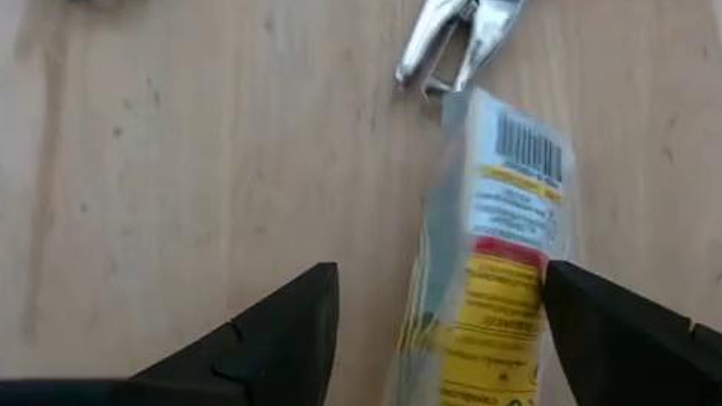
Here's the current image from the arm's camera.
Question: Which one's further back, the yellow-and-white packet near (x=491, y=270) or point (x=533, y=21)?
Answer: point (x=533, y=21)

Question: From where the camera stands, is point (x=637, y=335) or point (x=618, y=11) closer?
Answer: point (x=637, y=335)

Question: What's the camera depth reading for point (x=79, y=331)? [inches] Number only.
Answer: 4.8

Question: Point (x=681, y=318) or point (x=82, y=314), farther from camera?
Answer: point (x=82, y=314)

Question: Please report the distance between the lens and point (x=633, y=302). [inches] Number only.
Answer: 3.2

